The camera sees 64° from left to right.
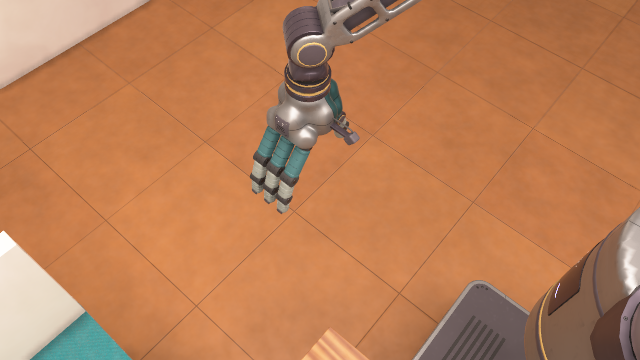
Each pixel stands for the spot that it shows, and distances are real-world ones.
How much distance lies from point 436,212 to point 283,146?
1.34 metres

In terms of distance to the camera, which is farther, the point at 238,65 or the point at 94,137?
the point at 238,65

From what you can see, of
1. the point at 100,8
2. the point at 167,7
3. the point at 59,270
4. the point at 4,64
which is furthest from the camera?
the point at 167,7

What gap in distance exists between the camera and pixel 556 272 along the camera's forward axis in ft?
6.76

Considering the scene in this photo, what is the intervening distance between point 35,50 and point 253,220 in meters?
1.43

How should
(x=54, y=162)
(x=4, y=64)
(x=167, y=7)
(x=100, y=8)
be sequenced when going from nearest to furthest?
1. (x=54, y=162)
2. (x=4, y=64)
3. (x=100, y=8)
4. (x=167, y=7)

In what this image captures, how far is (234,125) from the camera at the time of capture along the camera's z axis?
2418 millimetres

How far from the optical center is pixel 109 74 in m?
2.57

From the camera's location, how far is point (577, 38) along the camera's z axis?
2832 mm

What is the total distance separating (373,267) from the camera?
6.712 feet

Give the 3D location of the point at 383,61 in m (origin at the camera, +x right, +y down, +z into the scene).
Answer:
(0.332, -0.619, 2.684)

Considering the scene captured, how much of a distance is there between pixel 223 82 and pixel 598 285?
2.08 meters

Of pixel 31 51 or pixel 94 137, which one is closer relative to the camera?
pixel 94 137

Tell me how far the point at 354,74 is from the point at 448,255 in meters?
1.06

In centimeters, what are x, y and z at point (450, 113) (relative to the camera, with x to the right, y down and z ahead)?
(63.6, -32.4, 250.3)

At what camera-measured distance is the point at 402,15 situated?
289.0 centimetres

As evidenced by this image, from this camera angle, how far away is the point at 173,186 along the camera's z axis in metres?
2.22

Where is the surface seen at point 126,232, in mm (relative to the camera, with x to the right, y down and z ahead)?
(-789, 214, 2095)

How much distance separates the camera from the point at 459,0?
2.98m

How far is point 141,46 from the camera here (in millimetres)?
2687

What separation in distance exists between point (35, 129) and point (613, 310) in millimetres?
2408

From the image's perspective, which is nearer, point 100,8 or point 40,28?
point 40,28

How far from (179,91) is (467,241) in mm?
1525
